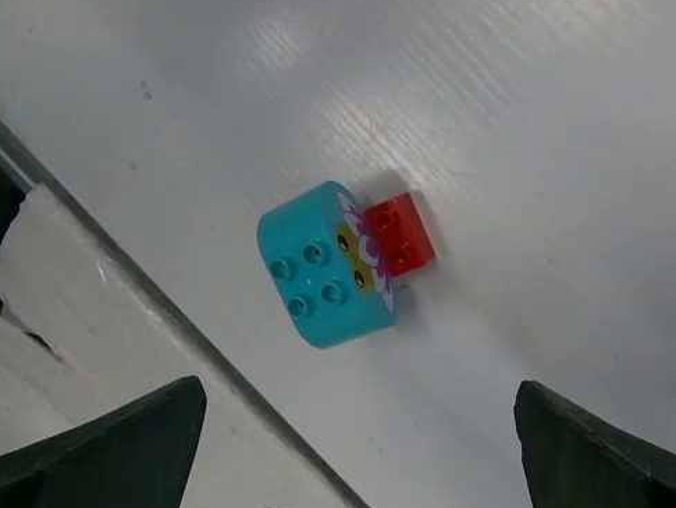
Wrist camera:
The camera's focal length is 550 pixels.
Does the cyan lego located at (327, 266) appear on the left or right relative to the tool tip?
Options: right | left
left
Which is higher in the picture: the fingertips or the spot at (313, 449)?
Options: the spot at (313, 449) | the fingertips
the fingertips
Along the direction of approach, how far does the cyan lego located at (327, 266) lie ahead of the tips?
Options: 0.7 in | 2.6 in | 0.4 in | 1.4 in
2.6 in
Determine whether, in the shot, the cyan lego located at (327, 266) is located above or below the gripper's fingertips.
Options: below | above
above
